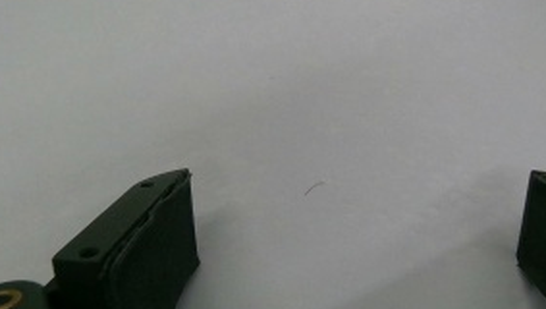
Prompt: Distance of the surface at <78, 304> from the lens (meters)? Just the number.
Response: 0.064

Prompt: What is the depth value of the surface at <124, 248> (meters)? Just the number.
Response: 0.068

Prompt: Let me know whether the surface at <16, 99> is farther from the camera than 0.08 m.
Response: Yes.

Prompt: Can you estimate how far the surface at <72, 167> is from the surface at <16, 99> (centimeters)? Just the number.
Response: 3.3

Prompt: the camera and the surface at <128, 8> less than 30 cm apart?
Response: Yes.

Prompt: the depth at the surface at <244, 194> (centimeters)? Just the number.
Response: 11.2

